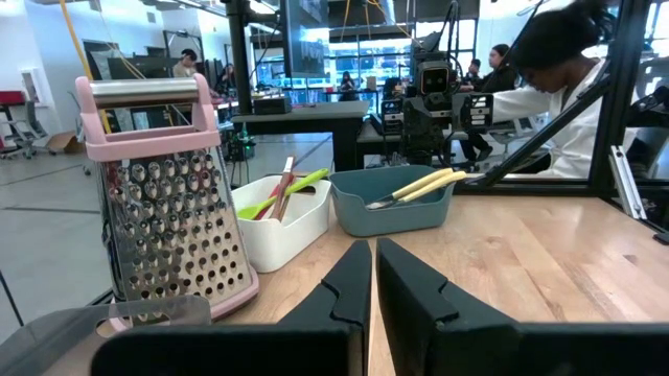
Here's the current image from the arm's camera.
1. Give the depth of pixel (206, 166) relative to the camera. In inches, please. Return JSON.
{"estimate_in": 13.2}
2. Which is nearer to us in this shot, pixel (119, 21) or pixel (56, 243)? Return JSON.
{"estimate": "pixel (56, 243)"}
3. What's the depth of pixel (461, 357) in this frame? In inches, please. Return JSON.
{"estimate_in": 1.9}
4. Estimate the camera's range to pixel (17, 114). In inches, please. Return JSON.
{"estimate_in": 195.7}
